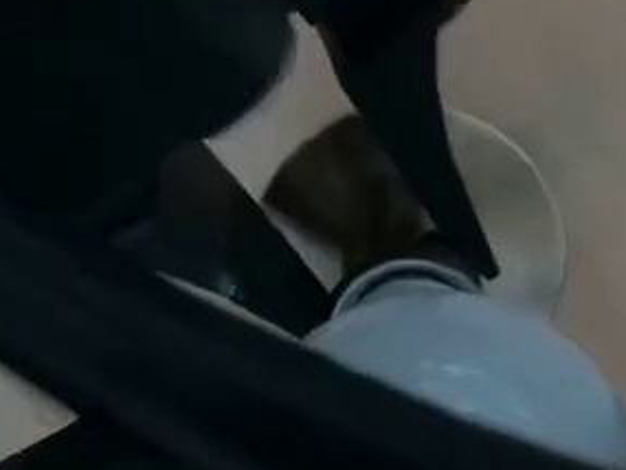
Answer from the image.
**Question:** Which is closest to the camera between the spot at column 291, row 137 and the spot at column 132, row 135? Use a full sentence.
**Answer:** Of the spot at column 291, row 137 and the spot at column 132, row 135, the one in front from the camera's view is the spot at column 132, row 135.

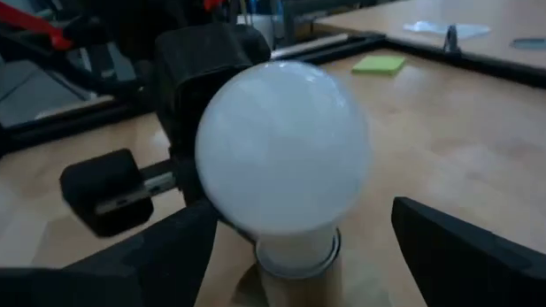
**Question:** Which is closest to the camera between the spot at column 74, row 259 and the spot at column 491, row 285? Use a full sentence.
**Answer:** Of the spot at column 74, row 259 and the spot at column 491, row 285, the one in front from the camera's view is the spot at column 491, row 285.

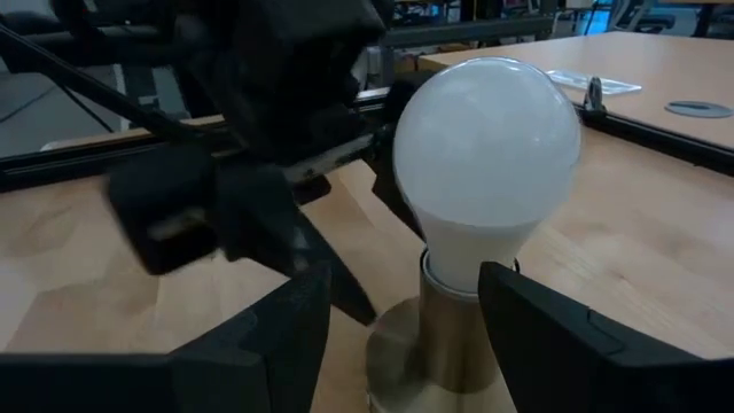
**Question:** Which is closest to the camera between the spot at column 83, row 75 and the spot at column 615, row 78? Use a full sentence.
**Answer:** Of the spot at column 83, row 75 and the spot at column 615, row 78, the one in front from the camera's view is the spot at column 83, row 75.

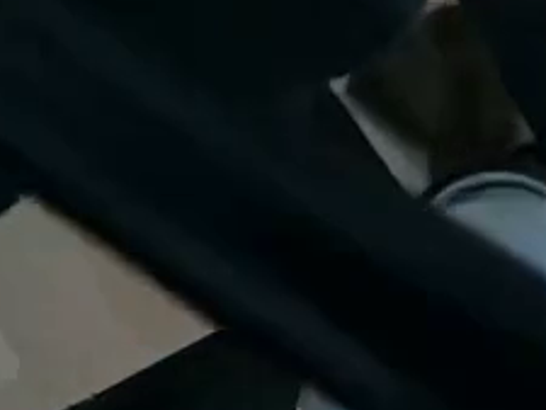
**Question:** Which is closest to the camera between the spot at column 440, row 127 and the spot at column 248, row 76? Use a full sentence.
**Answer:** Of the spot at column 440, row 127 and the spot at column 248, row 76, the one in front from the camera's view is the spot at column 248, row 76.

